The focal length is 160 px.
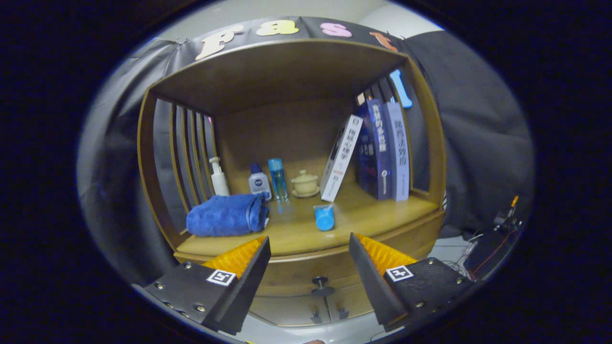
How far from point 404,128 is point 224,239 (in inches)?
18.10

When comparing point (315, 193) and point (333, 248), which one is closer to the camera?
point (333, 248)

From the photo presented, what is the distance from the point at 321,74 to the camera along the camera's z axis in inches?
12.06

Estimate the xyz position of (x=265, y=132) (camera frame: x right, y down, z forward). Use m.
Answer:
(-0.154, -0.181, 0.501)

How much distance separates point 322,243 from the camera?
0.217 meters

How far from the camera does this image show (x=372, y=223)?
251 millimetres

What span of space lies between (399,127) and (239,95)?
42.5 centimetres

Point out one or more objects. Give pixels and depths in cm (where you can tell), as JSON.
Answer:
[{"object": "lidded cream cup", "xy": [305, 183], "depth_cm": 43.6}, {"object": "small blue cylinder", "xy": [325, 217], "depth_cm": 25.0}, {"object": "white pump bottle", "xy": [218, 177], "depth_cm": 41.0}, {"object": "clear blue bottle", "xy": [278, 178]}, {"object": "folded blue towel", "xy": [225, 215], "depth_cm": 25.3}, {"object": "small white bottle", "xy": [259, 181], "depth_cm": 45.7}]

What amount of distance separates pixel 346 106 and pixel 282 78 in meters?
0.301

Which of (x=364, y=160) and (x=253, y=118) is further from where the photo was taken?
(x=253, y=118)

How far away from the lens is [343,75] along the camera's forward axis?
12.35 inches

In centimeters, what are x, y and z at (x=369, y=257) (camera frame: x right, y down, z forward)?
(4.3, 6.5, 9.4)

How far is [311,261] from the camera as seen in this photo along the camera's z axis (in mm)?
197

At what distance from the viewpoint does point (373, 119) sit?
1.019 feet

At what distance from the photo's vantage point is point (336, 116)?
52.4 cm

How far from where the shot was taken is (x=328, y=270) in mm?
202

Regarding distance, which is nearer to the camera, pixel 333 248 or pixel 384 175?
pixel 333 248

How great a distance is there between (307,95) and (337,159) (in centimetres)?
28.1
